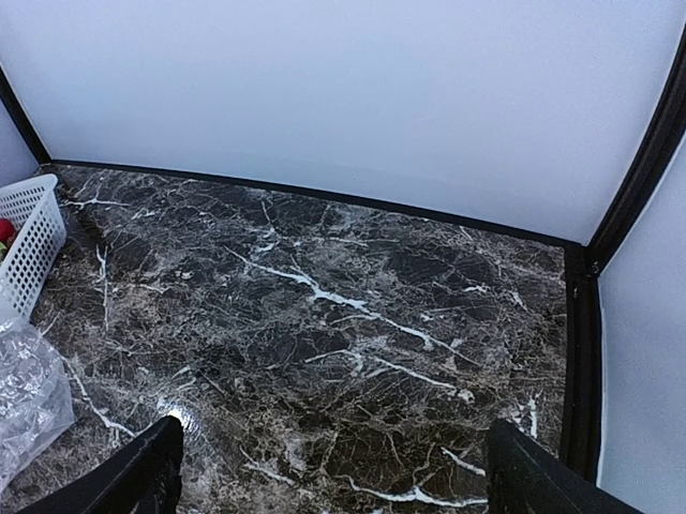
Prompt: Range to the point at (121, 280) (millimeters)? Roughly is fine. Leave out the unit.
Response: 439

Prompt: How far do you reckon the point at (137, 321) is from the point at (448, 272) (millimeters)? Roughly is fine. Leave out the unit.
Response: 371

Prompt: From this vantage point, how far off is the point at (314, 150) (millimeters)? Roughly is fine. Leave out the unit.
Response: 479

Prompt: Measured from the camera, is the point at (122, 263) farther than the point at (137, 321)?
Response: Yes.

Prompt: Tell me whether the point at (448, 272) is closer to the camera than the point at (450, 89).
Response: No.

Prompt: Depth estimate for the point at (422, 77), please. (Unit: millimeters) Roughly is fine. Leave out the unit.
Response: 352

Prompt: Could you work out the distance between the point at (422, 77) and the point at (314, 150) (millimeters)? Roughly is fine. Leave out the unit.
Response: 182

